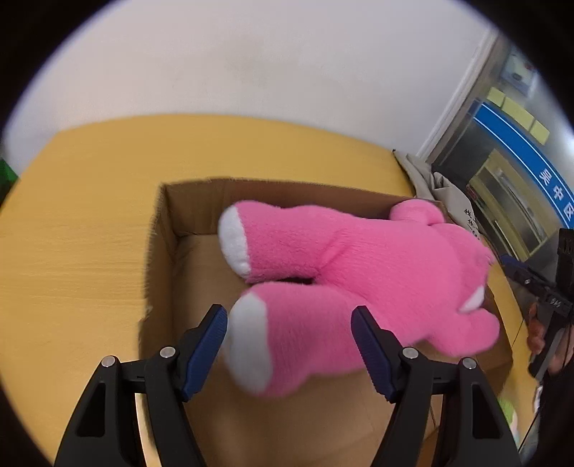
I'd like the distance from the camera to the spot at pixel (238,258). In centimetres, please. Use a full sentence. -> Measured from the camera, the spot at pixel (238,258) is 18.5 cm away.
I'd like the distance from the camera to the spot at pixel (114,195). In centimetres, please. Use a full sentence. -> Measured from the camera, the spot at pixel (114,195) is 25.2 cm away.
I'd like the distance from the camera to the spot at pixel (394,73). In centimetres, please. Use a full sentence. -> Measured from the camera, the spot at pixel (394,73) is 45.5 cm away.
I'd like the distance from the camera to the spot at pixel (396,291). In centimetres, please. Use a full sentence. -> Measured from the camera, the spot at pixel (396,291) is 17.8 cm away.
